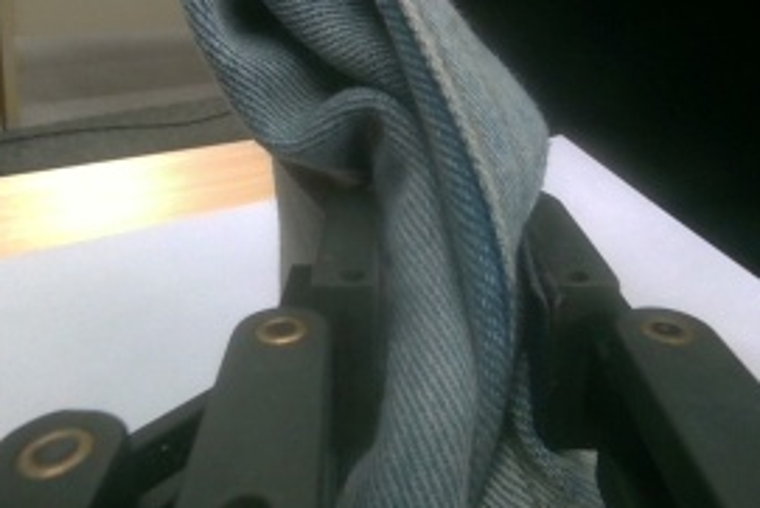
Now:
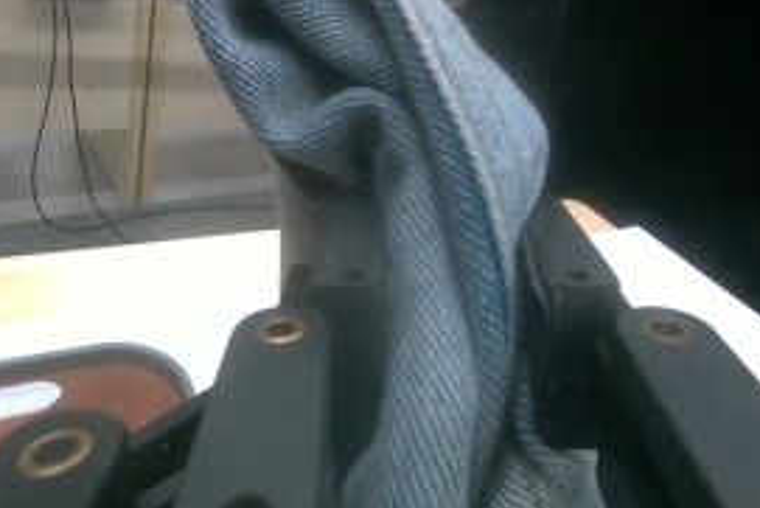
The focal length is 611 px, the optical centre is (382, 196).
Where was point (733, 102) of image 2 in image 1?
out of view
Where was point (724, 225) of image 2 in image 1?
[644, 128]
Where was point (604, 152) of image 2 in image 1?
[523, 54]
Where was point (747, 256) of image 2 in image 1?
[666, 159]
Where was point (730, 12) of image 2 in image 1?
out of view
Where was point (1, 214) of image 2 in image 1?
out of view
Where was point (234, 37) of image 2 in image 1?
moved
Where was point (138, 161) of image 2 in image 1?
out of view
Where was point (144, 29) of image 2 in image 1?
out of view
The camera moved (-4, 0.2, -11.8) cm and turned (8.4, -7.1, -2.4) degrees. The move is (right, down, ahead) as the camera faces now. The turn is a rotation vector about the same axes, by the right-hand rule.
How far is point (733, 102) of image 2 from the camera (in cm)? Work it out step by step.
In image 1: out of view, so can't triangulate
Depth ≈ 129.8 cm
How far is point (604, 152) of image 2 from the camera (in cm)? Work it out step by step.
In image 1: (523, 54)
Lens distortion: small
Corrected for the turn = (523, 54) rotated by (-8.4, 7.1, 2.4) degrees = (606, 150)
Parallax in x = 606 - 604 = 2 px, too small to triangulate
Depth ≈ 156.9 cm
